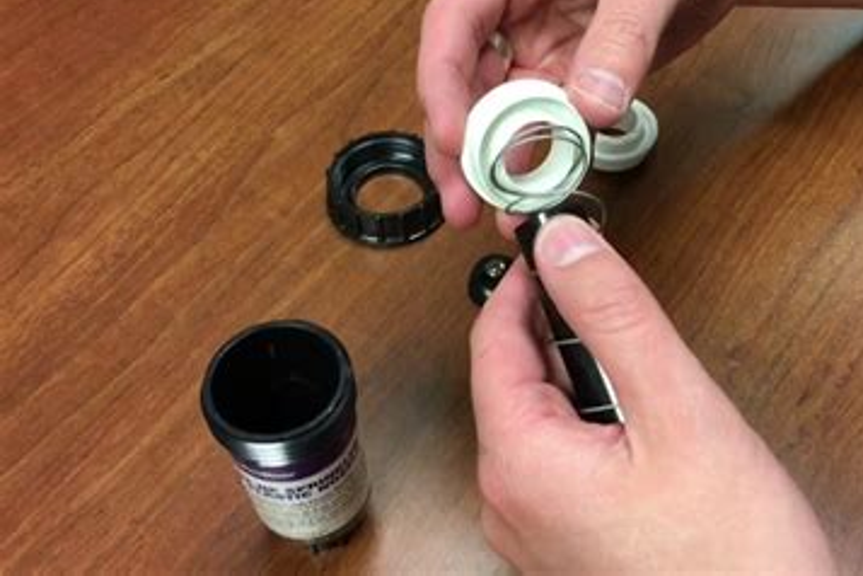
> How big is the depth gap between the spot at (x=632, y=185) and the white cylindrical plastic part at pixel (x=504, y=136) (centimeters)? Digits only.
11.0
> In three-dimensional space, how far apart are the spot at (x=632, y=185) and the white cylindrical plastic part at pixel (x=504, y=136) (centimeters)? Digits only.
11.9
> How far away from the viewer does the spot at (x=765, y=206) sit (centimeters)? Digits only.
59.0
